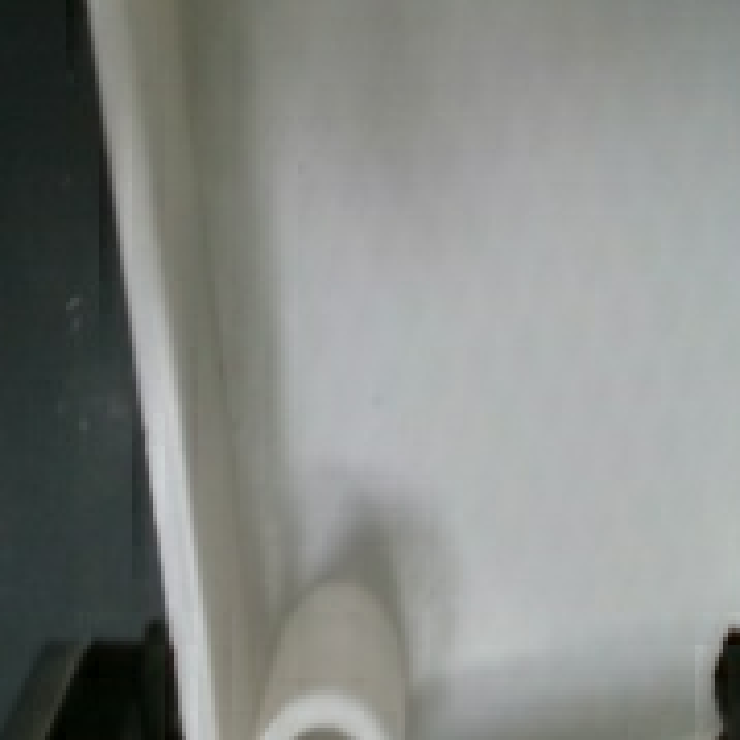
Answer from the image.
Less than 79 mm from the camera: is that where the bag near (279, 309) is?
not in the image

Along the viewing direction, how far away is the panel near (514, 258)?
approximately 143 mm

